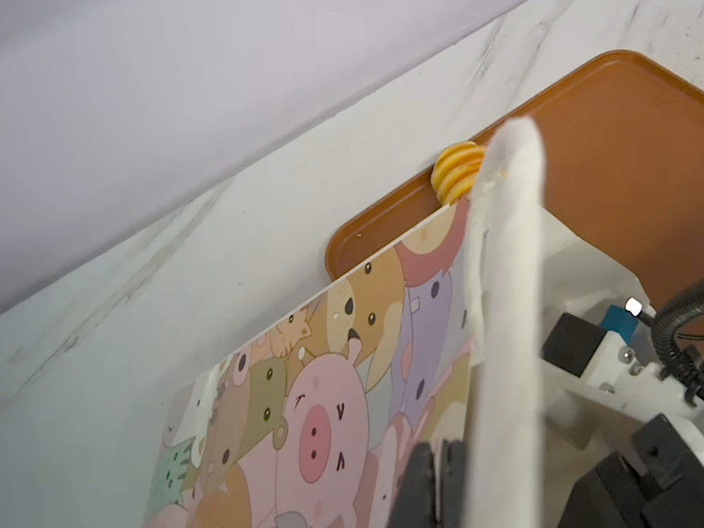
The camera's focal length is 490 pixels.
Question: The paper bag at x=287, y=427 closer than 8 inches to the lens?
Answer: No.

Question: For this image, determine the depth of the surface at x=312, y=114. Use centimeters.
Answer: 60.3

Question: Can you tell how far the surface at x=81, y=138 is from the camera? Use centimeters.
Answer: 53.7

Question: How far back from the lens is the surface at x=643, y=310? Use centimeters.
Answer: 22.3

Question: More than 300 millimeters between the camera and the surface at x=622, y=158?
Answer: Yes.

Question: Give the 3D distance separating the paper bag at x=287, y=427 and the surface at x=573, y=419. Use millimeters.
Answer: 139

